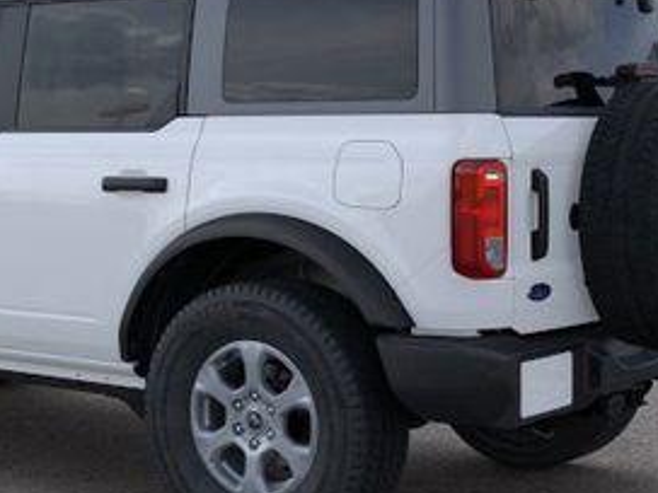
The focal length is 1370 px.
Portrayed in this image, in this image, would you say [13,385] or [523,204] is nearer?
[523,204]

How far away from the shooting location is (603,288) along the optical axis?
472cm

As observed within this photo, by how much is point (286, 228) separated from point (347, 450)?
749 millimetres

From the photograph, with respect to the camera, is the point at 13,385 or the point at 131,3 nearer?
the point at 131,3

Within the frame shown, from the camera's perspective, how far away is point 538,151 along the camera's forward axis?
179 inches

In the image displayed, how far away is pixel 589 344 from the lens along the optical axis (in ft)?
15.6

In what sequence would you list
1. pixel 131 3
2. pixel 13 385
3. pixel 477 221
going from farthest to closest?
pixel 13 385 → pixel 131 3 → pixel 477 221

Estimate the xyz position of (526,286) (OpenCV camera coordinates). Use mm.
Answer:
(626, 123, 4522)

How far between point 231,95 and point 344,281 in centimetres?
85

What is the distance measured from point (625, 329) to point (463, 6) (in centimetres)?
124

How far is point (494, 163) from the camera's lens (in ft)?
14.4

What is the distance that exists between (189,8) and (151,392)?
1.42 metres

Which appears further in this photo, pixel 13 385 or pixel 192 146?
pixel 13 385

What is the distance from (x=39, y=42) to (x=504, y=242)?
2098 millimetres

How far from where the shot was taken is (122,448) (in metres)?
6.36

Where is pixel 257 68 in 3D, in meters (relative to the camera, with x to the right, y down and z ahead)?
(-0.25, -0.63, 4.86)

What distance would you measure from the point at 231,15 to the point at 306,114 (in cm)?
53

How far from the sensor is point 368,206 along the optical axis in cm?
449

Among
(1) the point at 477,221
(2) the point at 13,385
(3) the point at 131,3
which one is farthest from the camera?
(2) the point at 13,385

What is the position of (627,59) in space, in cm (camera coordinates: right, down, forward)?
(115, -73, 540)

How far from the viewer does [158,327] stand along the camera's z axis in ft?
16.8

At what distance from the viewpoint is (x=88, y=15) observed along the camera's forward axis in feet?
17.3

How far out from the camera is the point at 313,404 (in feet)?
15.1
